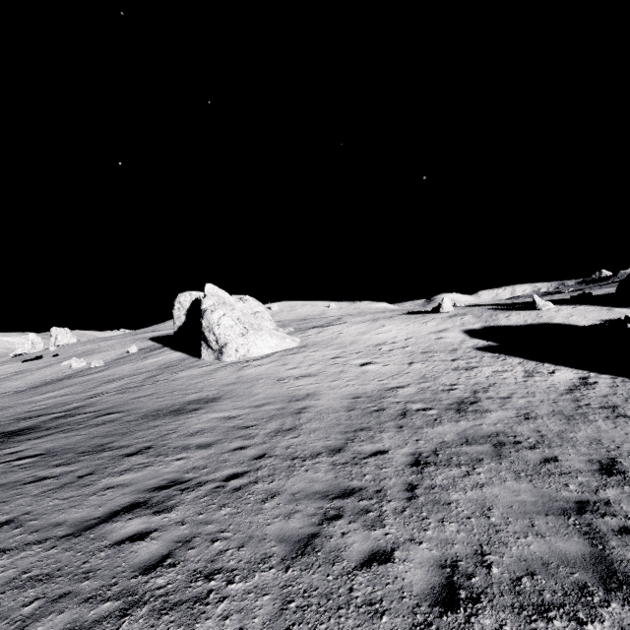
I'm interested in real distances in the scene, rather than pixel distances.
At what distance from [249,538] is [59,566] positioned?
9.40 feet

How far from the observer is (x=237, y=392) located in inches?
669

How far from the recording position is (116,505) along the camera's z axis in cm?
662

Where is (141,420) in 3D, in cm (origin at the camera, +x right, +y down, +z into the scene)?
(-739, 450, 1341)

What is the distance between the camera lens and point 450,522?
17.7ft

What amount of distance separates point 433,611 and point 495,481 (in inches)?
156

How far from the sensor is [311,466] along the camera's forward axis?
7.97 meters

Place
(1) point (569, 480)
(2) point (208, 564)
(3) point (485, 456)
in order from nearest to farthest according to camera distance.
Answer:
1. (2) point (208, 564)
2. (1) point (569, 480)
3. (3) point (485, 456)

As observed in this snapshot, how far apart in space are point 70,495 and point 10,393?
120ft

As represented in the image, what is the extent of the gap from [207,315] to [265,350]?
6.19 metres

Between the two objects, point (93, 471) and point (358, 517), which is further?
point (93, 471)

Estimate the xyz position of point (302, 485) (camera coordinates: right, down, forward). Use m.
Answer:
(-0.27, 3.78, 6.98)

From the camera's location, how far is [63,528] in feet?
19.3

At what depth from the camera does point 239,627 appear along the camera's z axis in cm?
358

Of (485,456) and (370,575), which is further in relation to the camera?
(485,456)

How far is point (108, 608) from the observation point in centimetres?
393

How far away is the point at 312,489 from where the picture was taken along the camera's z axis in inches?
267

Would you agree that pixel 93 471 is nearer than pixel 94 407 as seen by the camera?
Yes

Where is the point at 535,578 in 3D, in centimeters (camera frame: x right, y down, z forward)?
(287, 342, 409)

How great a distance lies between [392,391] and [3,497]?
45.1ft

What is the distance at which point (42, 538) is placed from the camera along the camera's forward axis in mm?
5590

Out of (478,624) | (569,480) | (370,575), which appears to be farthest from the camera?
(569,480)

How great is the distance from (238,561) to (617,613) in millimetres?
4643
